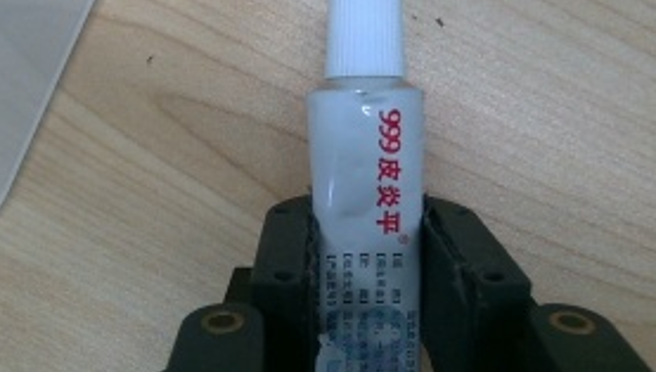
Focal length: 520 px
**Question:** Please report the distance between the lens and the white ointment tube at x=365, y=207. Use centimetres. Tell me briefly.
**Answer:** It's about 8.2 centimeters away.

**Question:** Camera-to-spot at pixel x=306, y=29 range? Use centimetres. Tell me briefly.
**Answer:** Maybe 10.9 centimeters.

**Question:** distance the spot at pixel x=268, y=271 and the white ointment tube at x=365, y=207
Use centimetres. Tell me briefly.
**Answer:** Estimated: 1.9 centimeters.

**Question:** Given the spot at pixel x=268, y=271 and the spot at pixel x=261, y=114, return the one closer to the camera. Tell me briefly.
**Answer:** That would be the spot at pixel x=268, y=271.

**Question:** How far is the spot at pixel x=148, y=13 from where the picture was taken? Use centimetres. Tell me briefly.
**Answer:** About 10.9 centimeters from the camera.

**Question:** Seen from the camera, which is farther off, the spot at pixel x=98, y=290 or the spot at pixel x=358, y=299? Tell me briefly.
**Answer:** The spot at pixel x=98, y=290 is further.

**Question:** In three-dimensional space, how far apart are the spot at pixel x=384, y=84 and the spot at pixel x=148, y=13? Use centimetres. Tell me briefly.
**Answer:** roughly 5.8 centimeters

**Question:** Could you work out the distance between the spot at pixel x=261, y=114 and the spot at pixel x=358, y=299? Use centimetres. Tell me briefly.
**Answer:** Just about 4.8 centimeters.

